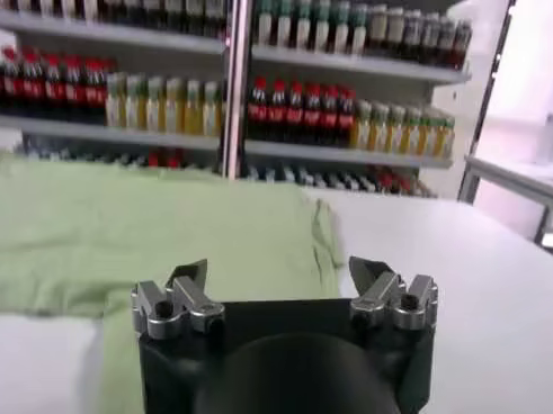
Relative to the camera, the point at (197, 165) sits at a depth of 164.8 centimeters.
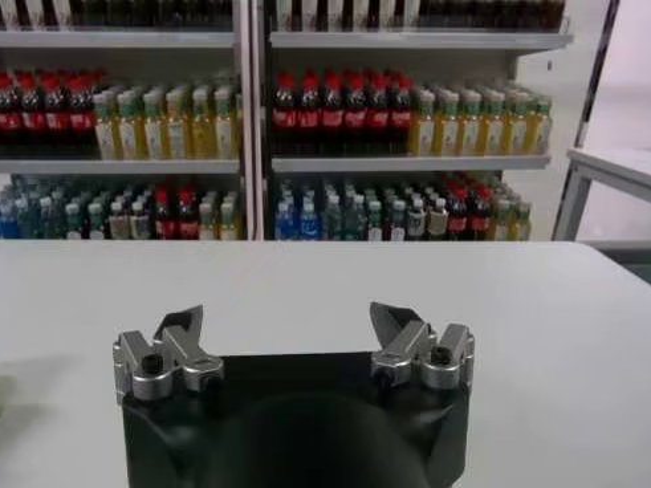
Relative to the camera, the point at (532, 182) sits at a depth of 167.2 centimeters.
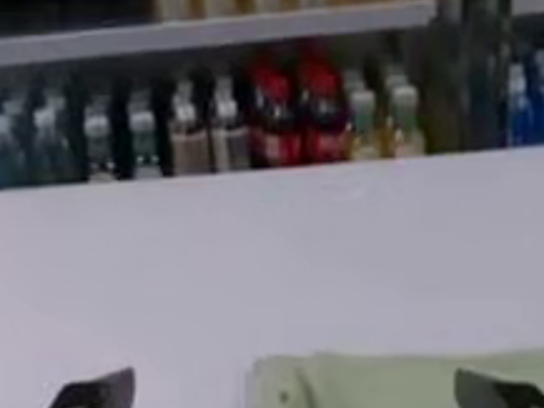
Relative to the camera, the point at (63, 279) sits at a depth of 40.8 centimeters.
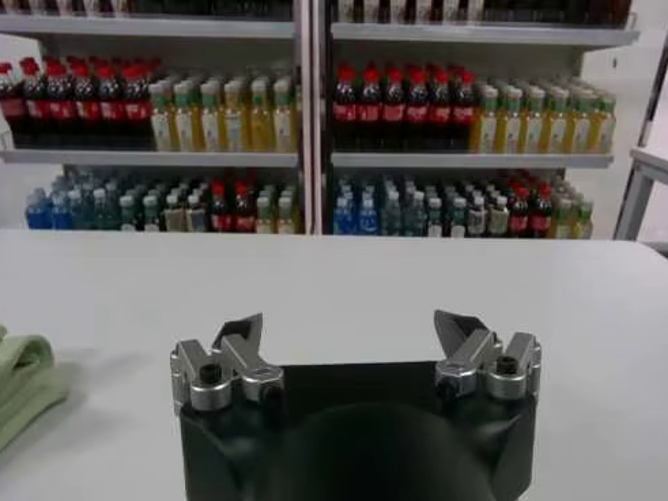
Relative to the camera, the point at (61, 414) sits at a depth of 31.9 centimeters.
